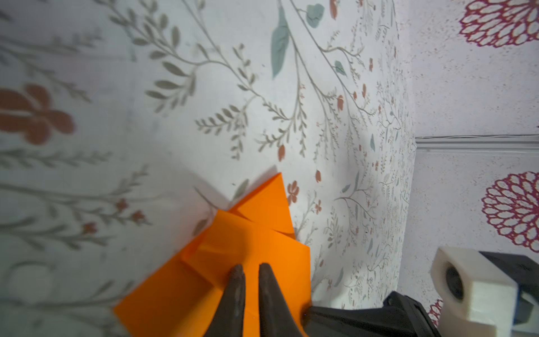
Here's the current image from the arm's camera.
Centering the tool tip on the orange sheet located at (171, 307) calls for a sideways translation of 0.034 meters to the left.
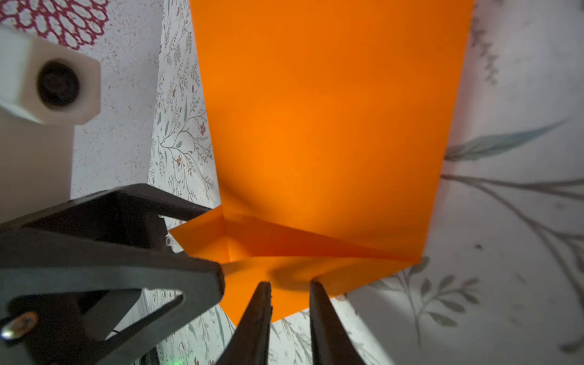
Centering the tool tip on the orange paper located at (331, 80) calls for a sideways translation of 0.016 meters to the right.
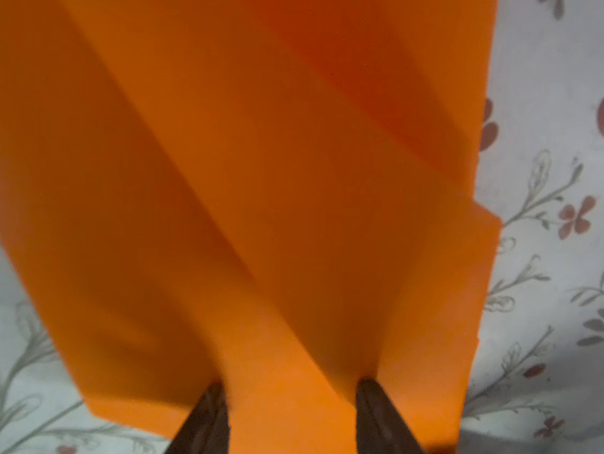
Centering the tool tip on the orange sheet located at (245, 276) calls for a sideways translation of 0.010 meters to the left.
